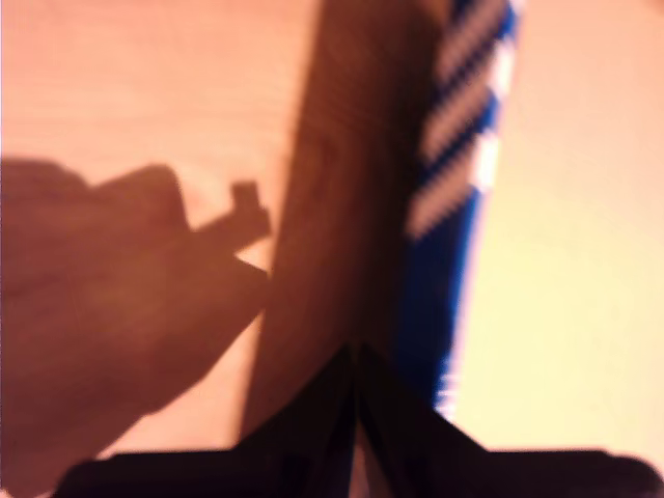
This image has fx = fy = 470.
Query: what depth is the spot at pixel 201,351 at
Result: 154 mm
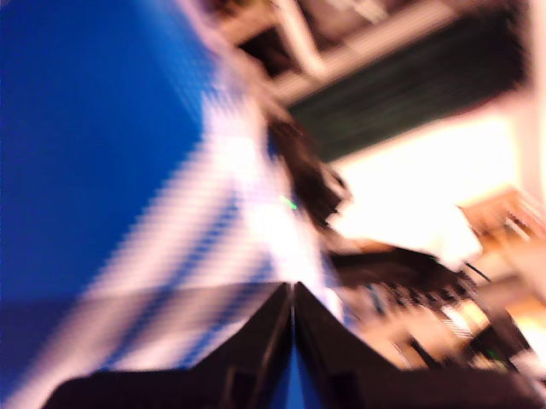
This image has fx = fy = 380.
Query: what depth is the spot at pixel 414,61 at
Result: 2477 mm
